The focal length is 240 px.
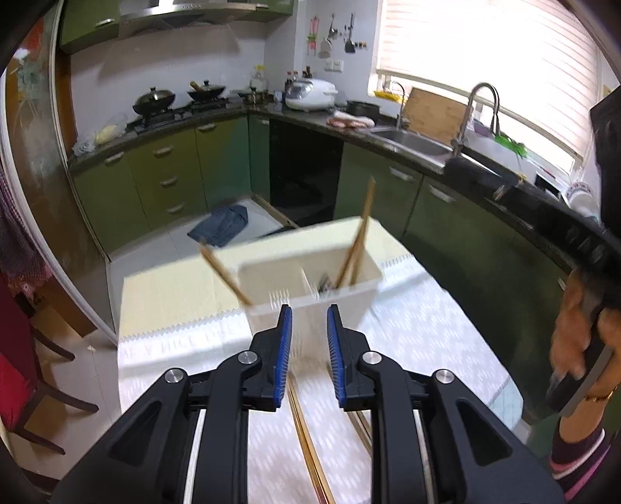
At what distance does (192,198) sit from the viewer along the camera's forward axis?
1.56 metres

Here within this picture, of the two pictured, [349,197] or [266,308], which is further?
[349,197]

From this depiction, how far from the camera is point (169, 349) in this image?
0.30 m

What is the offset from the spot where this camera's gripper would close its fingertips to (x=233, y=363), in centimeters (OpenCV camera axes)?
(-2.6, 0.4, -5.5)

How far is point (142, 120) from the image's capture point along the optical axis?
119.9 cm

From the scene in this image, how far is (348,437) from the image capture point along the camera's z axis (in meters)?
0.24

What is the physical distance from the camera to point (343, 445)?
0.23 metres

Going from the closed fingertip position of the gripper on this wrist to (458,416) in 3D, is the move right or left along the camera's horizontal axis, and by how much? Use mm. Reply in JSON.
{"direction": "right", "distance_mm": 43}

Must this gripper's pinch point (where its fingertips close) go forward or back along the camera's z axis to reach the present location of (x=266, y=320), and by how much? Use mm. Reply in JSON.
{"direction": "forward", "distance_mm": 74}

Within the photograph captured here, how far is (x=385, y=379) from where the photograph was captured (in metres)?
0.07

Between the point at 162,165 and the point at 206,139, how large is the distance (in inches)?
13.49

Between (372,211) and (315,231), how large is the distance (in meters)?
0.60

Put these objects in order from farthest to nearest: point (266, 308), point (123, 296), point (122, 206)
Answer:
point (122, 206), point (123, 296), point (266, 308)

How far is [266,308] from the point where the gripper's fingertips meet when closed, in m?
0.08

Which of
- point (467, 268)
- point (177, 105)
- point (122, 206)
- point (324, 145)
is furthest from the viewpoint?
point (177, 105)

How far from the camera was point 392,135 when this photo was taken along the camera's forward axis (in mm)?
1036

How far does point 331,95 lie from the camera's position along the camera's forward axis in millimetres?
1266

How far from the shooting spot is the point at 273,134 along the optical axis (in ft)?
4.39

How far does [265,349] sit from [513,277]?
0.92m

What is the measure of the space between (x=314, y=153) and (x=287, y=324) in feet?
3.90

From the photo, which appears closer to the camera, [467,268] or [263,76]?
[467,268]

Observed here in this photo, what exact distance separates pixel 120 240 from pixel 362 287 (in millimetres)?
1758

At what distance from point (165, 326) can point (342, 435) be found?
1.039 feet

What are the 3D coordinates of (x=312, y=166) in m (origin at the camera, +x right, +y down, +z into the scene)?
(0.021, -0.469, 1.218)

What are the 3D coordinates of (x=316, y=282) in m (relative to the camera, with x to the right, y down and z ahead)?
(0.010, 0.033, 0.280)

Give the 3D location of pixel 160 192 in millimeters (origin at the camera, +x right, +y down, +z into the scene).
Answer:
(-995, -416, 1346)

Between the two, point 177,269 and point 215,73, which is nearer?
point 177,269
